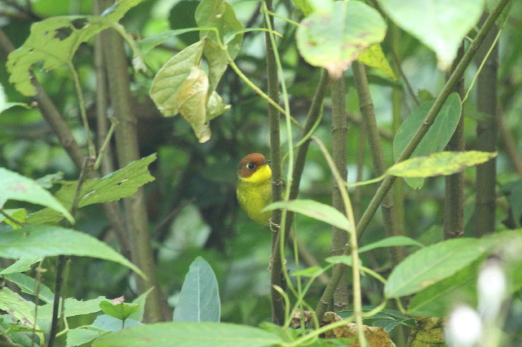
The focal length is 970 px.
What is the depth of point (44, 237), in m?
0.839
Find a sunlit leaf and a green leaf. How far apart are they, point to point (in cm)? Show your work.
Sunlit leaf: at (189, 336), depth ≈ 81.6 cm
Green leaf: at (100, 189), depth ≈ 98.8 cm
Gap in the image plane ≈ 15.9 cm
Depth gap = 98.8 - 81.6 = 17.2 cm
Straight-line distance = √(gap in the image plane² + depth gap²) = √(15.9² + 17.2²) = 23.4 cm
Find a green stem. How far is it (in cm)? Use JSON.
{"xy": [83, 111], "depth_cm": 94.7}
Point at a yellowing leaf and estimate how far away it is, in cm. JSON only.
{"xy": [440, 163], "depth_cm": 85.5}
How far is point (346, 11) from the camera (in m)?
0.812
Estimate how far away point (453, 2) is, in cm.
74.8
